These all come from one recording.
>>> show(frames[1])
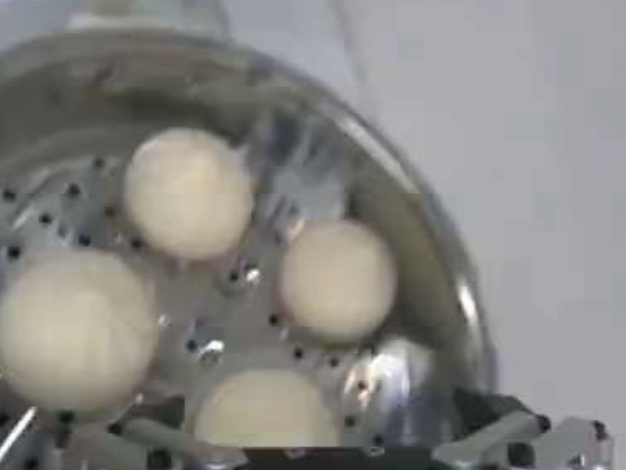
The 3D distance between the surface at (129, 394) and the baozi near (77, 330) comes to 0.046 m.
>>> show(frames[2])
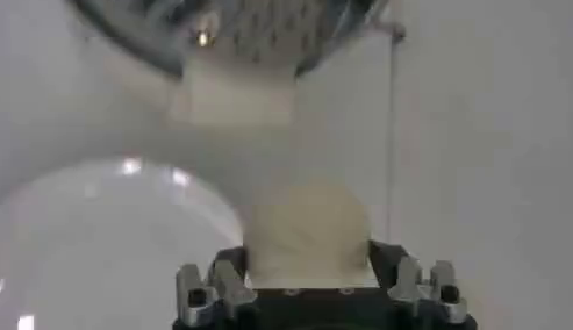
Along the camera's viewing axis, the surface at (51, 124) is 0.415 m out.
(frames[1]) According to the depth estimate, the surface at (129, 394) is 0.261 m from the camera.
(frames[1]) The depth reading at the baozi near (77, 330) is 0.235 m.
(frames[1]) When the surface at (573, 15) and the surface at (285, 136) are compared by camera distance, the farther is the surface at (573, 15).
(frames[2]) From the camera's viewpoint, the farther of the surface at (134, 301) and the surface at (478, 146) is the surface at (478, 146).
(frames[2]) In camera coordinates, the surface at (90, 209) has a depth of 0.412 m.
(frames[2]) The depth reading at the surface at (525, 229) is 0.707 m.
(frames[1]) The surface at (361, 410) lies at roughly 0.334 m from the camera.
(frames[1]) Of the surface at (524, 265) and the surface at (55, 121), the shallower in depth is the surface at (55, 121).
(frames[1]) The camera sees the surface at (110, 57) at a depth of 0.285 m.
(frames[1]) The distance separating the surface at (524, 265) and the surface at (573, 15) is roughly 0.222 m.
